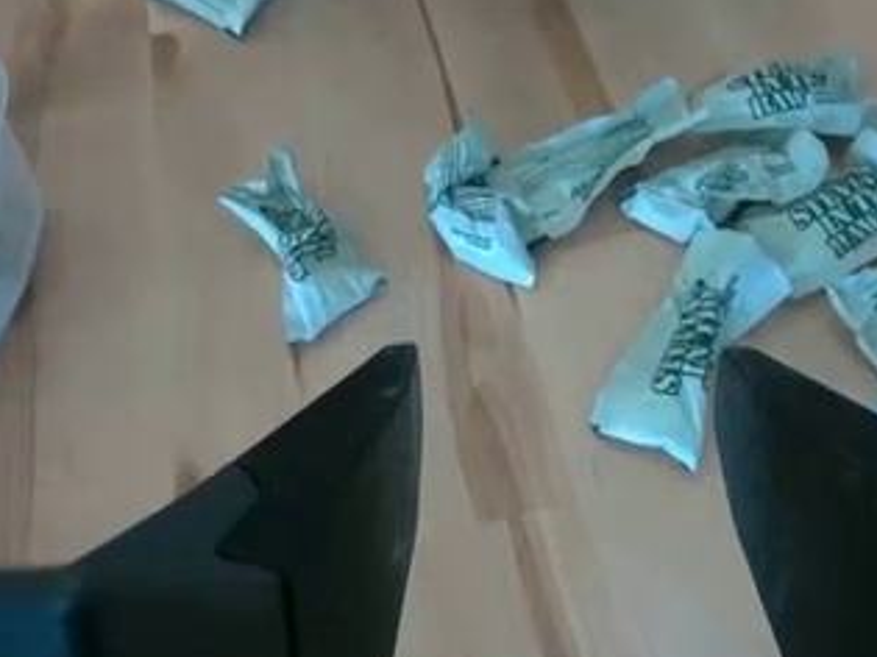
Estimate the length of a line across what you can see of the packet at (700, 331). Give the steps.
Actual span ~ 5.7 cm
Edge pixels: (640, 444), (750, 238)
Span in pixels = sqrt((750 - 640)**2 + (444 - 238)**2) = 234 px
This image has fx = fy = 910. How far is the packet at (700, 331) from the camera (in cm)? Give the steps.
Depth = focal length * actual span / span in pixels = 910 * 5.7 / 234 = 22.2 cm
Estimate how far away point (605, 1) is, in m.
0.287
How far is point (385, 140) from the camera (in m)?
0.257
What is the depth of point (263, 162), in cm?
25.3
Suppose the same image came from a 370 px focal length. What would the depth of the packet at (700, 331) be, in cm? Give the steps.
Depth = focal length * actual span / span in pixels = 370 * 5.7 / 234 = 9.0 cm
